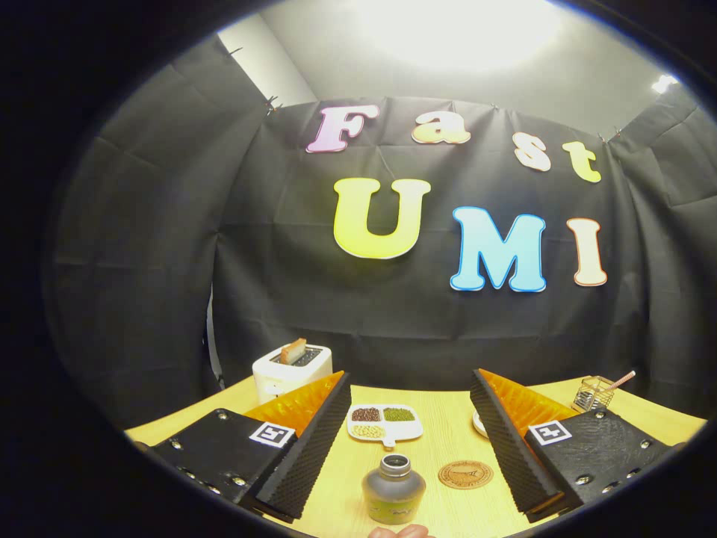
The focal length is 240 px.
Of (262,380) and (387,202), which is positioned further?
(387,202)

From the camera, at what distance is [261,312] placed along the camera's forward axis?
751 millimetres

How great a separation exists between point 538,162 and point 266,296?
1157 millimetres

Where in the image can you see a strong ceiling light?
(461, 30)

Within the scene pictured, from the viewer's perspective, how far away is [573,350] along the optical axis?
0.560 meters

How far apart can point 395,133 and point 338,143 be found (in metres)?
0.220

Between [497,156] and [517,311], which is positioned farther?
[497,156]

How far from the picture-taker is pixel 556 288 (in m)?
0.609

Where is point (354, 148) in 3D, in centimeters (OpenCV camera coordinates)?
(-3.9, -51.0, 80.9)

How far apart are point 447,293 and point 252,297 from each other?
62.2cm

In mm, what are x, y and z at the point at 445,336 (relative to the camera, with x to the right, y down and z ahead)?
(245, 226, 650)

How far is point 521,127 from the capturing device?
0.732m

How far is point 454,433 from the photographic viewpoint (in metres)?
0.347

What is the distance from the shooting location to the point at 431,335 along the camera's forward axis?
658 mm

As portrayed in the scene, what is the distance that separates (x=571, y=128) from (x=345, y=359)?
1610 mm

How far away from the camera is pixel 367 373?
675mm

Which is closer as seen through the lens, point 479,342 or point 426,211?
point 479,342

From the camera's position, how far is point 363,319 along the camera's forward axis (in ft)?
2.296
